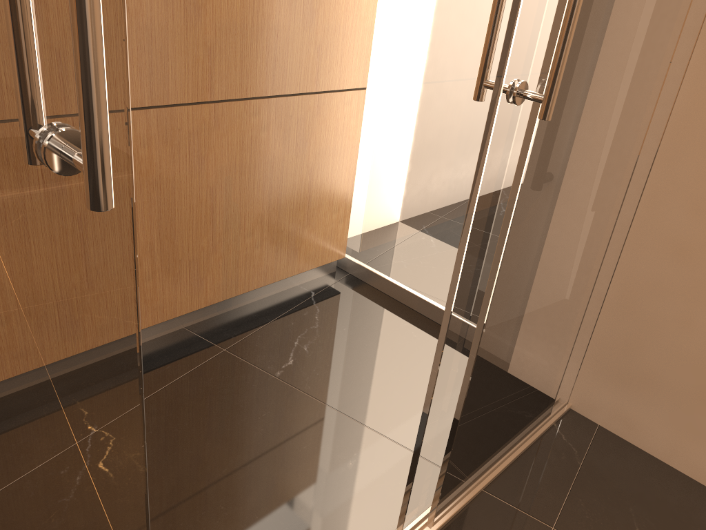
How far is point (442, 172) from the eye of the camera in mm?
2571

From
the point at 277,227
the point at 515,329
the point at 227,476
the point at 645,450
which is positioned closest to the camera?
the point at 515,329

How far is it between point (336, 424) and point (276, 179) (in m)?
1.01

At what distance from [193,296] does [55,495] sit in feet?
5.55

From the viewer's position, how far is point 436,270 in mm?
2731

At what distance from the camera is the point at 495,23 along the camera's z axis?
1173mm

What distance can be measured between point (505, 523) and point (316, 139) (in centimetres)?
161

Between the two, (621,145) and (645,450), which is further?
(645,450)

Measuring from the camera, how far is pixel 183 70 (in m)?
2.00

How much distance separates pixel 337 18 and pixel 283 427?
155 cm

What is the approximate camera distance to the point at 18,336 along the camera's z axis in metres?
0.64

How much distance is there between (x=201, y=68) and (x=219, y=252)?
0.72 m

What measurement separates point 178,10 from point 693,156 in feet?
5.37

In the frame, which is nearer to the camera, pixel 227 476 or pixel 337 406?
pixel 227 476

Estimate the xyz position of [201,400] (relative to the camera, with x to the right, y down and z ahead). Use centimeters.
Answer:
(-53, 48, 214)

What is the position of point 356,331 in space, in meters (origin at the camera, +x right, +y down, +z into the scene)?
(0.02, 0.29, 2.65)

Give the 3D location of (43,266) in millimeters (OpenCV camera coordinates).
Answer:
(-316, 2, 626)

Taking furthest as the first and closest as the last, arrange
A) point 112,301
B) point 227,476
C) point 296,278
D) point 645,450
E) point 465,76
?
point 296,278 → point 465,76 → point 645,450 → point 227,476 → point 112,301

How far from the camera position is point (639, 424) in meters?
2.18

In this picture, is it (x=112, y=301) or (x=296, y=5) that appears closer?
(x=112, y=301)

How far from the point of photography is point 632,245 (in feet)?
6.66

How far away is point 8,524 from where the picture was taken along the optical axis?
2.37 feet

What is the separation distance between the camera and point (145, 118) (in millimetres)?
1968
